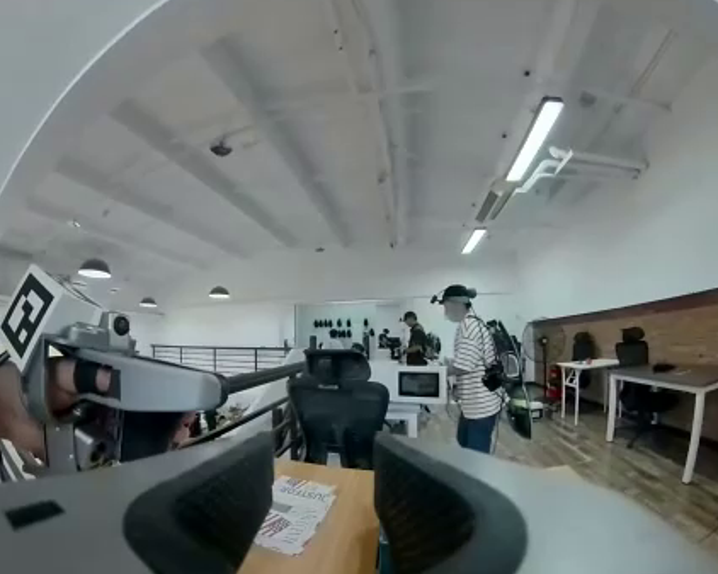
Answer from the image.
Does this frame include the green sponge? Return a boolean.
false

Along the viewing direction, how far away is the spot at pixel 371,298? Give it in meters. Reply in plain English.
The image puts the spot at pixel 371,298 at a depth of 5.65 m.

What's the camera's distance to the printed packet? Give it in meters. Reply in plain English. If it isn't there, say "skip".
The printed packet lies at roughly 0.46 m from the camera.

